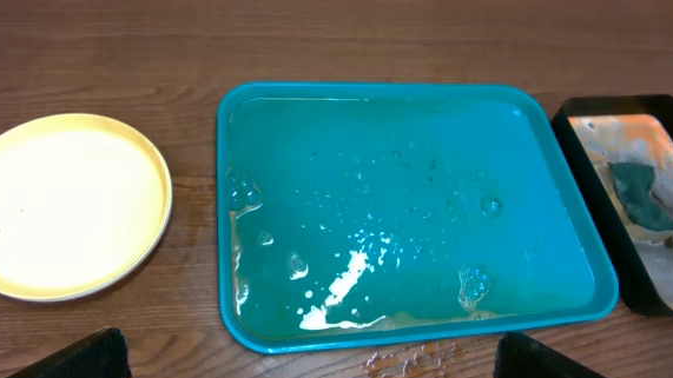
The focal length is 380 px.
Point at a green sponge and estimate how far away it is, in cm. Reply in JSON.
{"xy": [639, 193], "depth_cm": 43.8}
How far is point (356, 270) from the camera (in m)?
0.381
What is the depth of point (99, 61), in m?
0.450
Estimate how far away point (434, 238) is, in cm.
40.8
